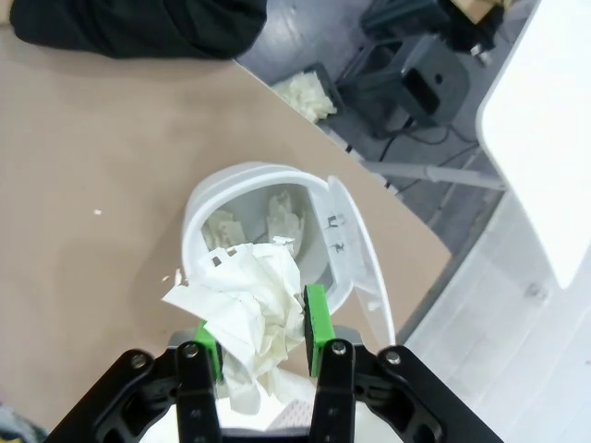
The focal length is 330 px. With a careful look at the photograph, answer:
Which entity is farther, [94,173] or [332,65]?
[332,65]

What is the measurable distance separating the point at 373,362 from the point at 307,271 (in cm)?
23.8

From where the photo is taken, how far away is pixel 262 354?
12.7 centimetres

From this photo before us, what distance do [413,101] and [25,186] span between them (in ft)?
3.33

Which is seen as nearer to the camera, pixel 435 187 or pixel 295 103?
pixel 295 103

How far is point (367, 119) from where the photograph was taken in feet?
4.35

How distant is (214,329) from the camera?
116 mm

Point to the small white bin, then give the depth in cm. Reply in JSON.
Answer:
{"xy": [199, 208], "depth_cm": 22.9}

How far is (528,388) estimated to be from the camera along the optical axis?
3.244ft

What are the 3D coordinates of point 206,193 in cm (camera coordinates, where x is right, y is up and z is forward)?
(-7.1, 2.9, 26.0)

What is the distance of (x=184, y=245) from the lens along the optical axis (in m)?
0.23

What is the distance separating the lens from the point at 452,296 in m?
1.56

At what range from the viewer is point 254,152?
358 millimetres

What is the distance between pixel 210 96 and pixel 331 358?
308 millimetres

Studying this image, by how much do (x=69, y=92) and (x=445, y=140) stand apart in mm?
1565

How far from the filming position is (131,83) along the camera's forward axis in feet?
0.98

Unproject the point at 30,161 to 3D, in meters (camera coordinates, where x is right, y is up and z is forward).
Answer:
(-0.290, 0.074, 0.280)

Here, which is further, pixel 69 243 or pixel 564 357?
pixel 564 357
